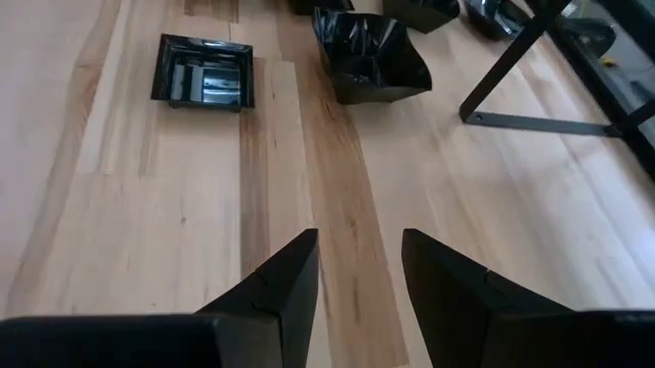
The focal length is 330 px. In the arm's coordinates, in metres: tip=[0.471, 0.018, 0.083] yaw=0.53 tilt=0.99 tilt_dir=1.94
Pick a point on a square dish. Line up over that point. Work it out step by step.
Square dish: at (203, 72)
Going straight down, the gripper lands at: (313, 309)
Gap right in the image: about -0.088 m
Gap up in the image: about 0.148 m
Image right, in the arm's axes = (cos(yaw), sin(yaw)) = (cos(0.53), sin(0.53)) = (0.863, 0.506)
Image up, in the arm's axes = (-sin(yaw), cos(yaw)) = (-0.506, 0.863)
Move = gap right * image right + gap up * image up = -0.088 * (0.863, 0.506) + 0.148 * (-0.506, 0.863) = (-0.151, 0.083) m
New position = tip + move = (0.471, 0.018) + (-0.151, 0.083) = (0.320, 0.101) m
Length of the move = sqrt((-0.151)^2 + 0.083^2) = 0.172 m
Lined up before the move (within 0.02 m)? 0.172 >= 0.02, so no
